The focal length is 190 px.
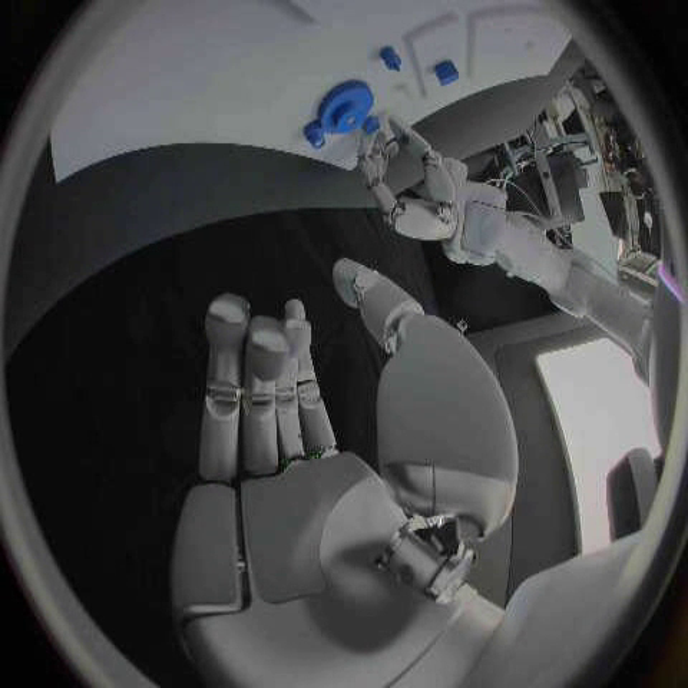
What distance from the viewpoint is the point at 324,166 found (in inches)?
10.72

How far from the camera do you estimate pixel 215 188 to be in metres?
0.176

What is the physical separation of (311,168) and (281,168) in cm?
6.2

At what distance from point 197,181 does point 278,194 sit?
0.539 ft

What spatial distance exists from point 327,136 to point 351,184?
0.782ft

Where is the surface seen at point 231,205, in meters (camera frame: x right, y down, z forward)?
(-0.158, -0.164, 0.233)

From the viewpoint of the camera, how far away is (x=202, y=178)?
147 mm

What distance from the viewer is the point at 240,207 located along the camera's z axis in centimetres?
25.2

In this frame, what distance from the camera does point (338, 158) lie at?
0.835 feet

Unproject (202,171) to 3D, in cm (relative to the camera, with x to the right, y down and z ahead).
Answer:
(-13.9, -14.1, 13.9)

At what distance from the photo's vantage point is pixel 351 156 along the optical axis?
265 mm

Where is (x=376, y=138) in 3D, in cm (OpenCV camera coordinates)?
(4.9, -21.5, 19.6)

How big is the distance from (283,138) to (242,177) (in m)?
0.068

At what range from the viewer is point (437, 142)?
31.2 cm

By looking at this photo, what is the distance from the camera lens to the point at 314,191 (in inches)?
13.82

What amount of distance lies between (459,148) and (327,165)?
40.7 centimetres

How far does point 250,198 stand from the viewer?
9.72 inches
